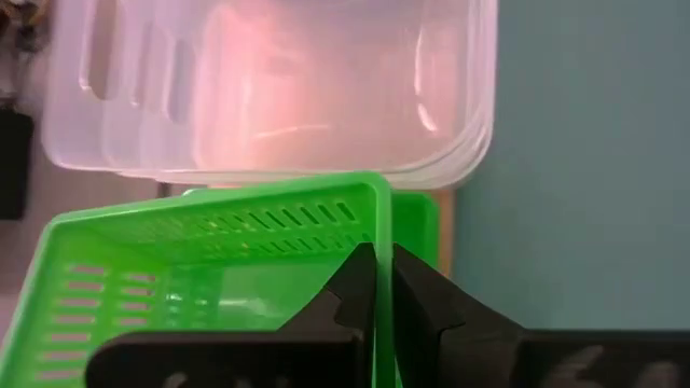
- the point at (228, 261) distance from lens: 17.9 cm
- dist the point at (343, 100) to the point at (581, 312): 21.8 cm
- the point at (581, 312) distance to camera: 22.0 cm
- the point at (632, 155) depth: 21.8 cm
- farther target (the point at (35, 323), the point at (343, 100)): The point at (343, 100)
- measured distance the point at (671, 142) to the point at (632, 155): 2.1 cm
